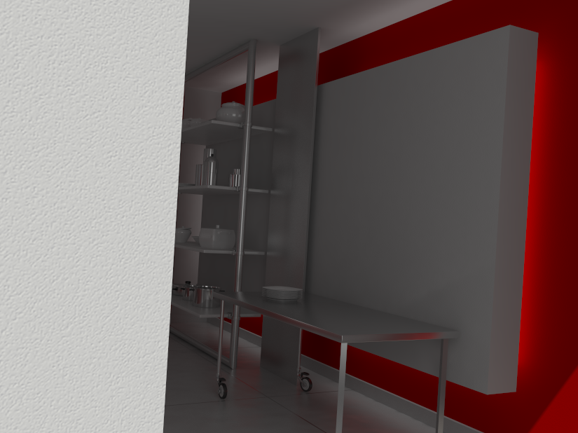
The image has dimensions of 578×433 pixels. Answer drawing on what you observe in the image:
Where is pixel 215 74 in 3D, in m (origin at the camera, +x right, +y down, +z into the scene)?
(-0.73, -1.41, 6.17)

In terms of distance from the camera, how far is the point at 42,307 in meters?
0.72

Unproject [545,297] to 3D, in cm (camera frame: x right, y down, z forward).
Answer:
(128, 41, 313)

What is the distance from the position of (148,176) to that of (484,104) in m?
2.70

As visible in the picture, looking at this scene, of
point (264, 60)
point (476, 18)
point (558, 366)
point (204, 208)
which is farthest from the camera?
point (204, 208)

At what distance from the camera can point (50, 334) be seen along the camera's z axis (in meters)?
0.73

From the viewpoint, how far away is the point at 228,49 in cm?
523

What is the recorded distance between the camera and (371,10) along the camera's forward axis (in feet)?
13.5

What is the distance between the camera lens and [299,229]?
15.0 ft

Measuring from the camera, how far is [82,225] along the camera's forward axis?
0.74 metres

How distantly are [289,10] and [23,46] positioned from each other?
3705 millimetres

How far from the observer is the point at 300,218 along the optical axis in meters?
4.58

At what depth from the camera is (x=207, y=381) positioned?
444 centimetres

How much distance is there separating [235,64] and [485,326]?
359cm

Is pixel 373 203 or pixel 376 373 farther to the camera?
pixel 376 373

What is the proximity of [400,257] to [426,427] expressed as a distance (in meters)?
1.04

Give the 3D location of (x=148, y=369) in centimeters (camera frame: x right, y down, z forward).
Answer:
(-18, 20, 79)

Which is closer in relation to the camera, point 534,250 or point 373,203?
point 534,250

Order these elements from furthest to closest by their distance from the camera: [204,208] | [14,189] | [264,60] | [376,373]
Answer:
[204,208] → [264,60] → [376,373] → [14,189]

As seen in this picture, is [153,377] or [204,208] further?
[204,208]

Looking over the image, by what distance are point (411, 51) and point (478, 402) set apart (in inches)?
88.7

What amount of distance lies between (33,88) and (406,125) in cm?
316

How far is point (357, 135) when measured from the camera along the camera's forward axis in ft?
13.5
